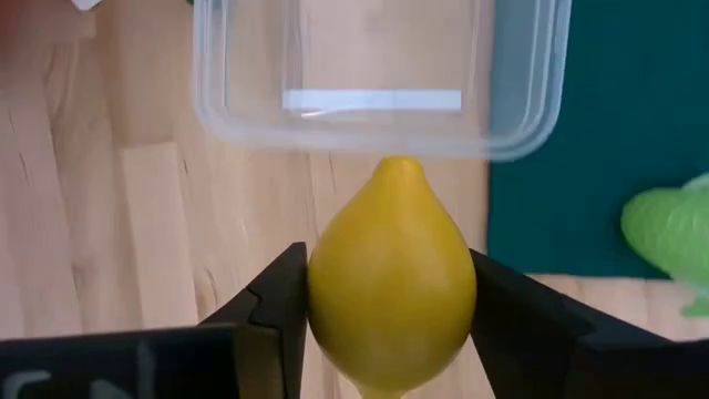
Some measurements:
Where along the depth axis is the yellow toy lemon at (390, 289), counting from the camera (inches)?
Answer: 3.2 inches or so.
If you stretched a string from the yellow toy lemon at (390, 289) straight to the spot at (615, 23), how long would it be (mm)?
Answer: It's about 235 millimetres.
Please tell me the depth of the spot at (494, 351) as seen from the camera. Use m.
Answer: About 0.091 metres from the camera.
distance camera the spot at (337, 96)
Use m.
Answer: Maybe 0.233 metres.
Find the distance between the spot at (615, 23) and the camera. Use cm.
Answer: Maybe 21.3 centimetres.
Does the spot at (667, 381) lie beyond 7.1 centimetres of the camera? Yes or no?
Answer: No.
